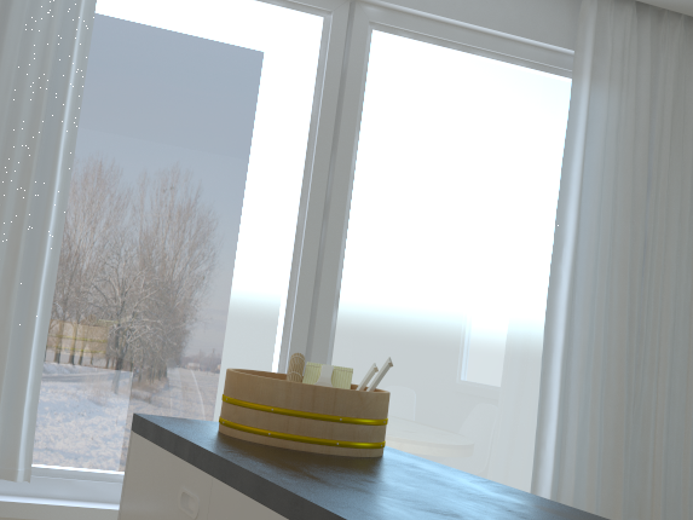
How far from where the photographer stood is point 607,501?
4271 mm

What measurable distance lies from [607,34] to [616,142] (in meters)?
0.44

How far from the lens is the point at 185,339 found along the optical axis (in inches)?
148

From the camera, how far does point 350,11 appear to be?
408cm

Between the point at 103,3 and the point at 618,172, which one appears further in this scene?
the point at 618,172

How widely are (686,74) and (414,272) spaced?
150cm

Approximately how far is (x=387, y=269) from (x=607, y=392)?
99 centimetres

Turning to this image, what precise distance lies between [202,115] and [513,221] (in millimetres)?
1360

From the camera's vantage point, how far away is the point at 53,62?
3.45 m

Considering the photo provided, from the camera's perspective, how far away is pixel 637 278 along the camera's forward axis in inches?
173

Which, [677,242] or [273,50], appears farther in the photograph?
[677,242]

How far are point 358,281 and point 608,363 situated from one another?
105 cm

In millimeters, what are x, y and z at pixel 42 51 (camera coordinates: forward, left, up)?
(3382, 990, 678)

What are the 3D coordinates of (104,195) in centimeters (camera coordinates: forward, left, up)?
(364, 84, 22)

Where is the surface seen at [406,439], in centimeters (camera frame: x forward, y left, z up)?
(415, -22, -67)

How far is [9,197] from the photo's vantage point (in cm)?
331

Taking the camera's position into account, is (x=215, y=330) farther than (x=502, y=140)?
No

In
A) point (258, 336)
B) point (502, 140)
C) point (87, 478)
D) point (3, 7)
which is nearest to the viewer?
point (3, 7)

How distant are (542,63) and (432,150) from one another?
24.7 inches

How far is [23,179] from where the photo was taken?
334 cm

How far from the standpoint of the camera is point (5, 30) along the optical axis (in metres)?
3.32

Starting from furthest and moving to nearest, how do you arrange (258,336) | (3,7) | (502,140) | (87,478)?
(502,140), (258,336), (87,478), (3,7)

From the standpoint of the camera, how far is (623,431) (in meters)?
4.30
